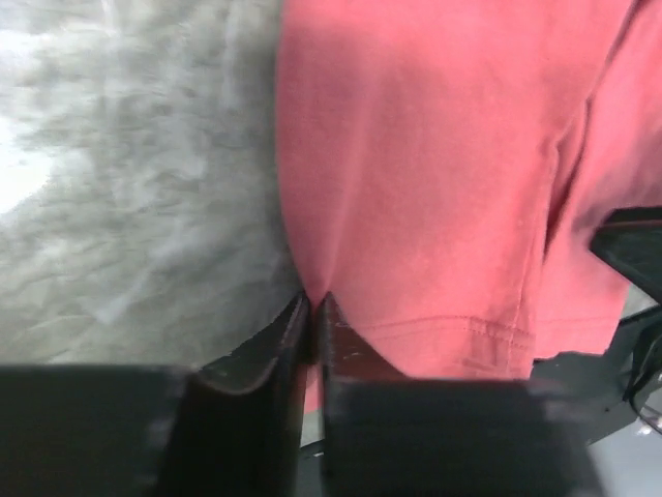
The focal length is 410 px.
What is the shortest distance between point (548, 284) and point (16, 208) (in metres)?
0.224

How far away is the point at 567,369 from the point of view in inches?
10.48

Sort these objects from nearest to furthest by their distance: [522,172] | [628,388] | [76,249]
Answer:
[76,249] → [522,172] → [628,388]

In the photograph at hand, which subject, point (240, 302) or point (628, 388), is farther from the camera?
point (628, 388)

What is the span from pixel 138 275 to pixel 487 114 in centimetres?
13.5

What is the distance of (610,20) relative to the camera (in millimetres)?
153

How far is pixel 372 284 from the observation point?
162 millimetres

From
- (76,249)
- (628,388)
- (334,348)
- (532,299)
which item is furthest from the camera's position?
(628,388)

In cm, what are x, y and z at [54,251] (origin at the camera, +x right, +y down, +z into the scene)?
(-7.5, 0.0, 10.9)

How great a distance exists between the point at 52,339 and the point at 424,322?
0.463ft

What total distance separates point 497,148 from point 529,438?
150 mm

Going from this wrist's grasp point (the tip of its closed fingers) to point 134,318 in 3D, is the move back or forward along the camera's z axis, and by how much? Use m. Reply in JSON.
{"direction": "back", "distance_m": 0.022}

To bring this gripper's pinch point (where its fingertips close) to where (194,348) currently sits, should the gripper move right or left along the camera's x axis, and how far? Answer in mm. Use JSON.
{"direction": "left", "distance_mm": 41}

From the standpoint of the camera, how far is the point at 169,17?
0.324 ft

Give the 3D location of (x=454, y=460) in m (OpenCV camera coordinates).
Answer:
(0.009, 0.015, 0.030)

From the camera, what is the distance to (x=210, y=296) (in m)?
0.135

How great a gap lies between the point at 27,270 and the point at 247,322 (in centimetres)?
6.8

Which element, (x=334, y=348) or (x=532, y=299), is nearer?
(x=334, y=348)

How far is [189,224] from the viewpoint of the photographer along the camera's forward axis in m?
0.122

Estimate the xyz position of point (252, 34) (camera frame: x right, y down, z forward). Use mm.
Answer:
(-21, -58, 108)

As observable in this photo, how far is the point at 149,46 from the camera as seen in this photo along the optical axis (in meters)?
0.100

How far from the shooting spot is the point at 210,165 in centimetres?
11.8

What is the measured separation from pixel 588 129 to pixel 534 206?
0.132 ft

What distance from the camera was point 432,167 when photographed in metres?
0.151

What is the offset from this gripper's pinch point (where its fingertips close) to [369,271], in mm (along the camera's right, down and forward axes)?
(22, -10, 9)

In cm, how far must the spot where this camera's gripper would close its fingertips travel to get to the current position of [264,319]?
1.9

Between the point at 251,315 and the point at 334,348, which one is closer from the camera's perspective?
the point at 334,348
